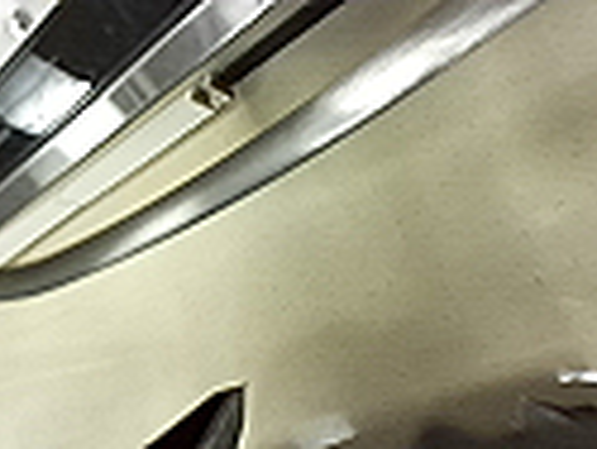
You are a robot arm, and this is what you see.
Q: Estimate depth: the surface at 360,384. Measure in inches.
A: It's 30.4 inches away.
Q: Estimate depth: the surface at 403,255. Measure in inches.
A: It's 29.7 inches away.
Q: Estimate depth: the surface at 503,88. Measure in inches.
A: It's 27.2 inches away.
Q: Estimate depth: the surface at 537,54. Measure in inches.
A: It's 26.3 inches away.
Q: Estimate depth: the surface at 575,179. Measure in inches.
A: It's 24.8 inches away.
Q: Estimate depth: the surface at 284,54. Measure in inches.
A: It's 36.4 inches away.
